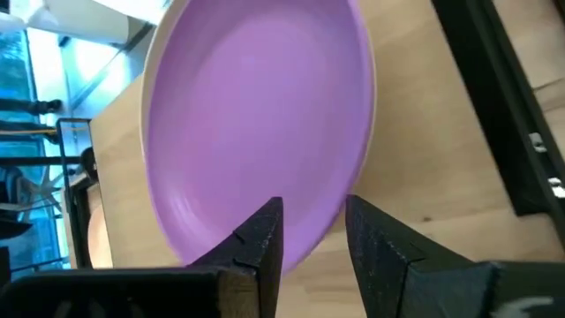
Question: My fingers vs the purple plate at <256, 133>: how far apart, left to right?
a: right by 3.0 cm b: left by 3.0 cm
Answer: b

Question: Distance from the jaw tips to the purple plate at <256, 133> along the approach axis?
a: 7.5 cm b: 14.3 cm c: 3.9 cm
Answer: a

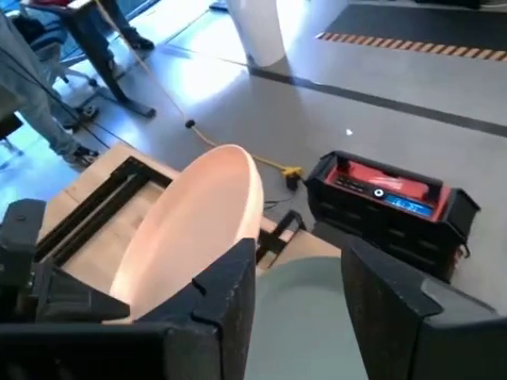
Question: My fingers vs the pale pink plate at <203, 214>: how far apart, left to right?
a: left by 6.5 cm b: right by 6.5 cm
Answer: a

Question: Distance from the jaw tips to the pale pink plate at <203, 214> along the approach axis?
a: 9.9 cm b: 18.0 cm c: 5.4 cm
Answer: b

